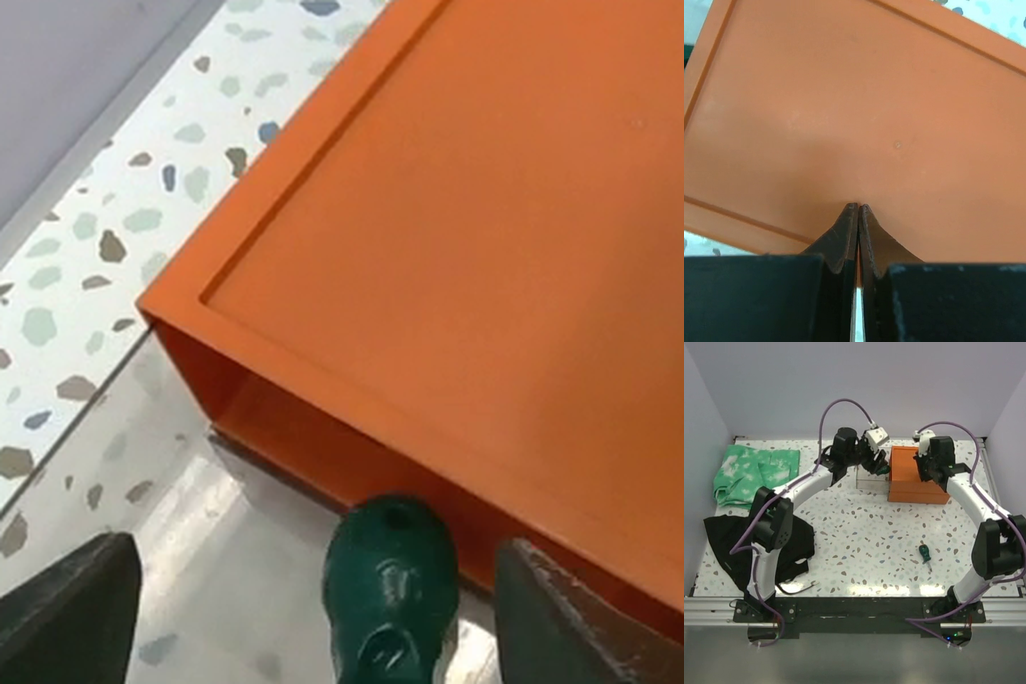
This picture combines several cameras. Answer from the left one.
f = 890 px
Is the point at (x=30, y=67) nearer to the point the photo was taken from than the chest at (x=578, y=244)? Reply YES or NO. NO
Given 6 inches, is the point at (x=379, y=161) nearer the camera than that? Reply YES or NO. NO
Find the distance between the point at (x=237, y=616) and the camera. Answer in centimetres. Somewhere near 32.9 centimetres.
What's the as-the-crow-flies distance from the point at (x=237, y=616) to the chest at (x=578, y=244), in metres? I'd say 0.194 metres.
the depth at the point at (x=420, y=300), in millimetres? I'd say 217 millimetres.
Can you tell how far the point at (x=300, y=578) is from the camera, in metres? That's 0.333 metres.
